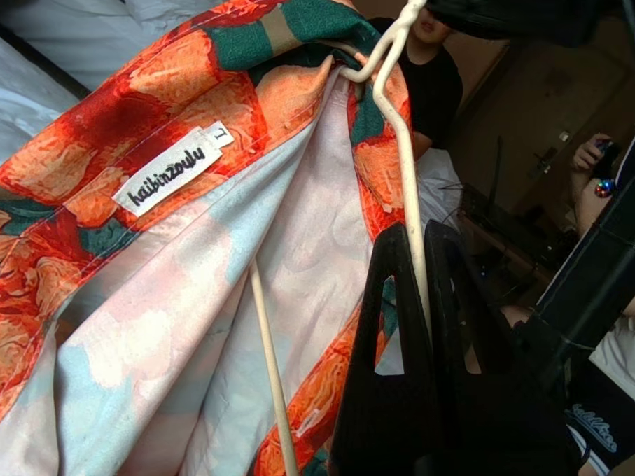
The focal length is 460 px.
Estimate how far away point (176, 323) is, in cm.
19.6
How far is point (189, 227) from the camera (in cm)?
18.9
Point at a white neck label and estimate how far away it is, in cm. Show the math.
Pixel: (178, 165)
Endpoints: (161, 152), (185, 184)
Size in pixels = √((185 - 161)² + (184 - 152)²) = 40 px
True size ≈ 1.5 cm
Distance from the camera = focal length × true size / size in pixels = 460 × 1.5 / 40 = 17.2 cm
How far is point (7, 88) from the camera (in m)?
0.730
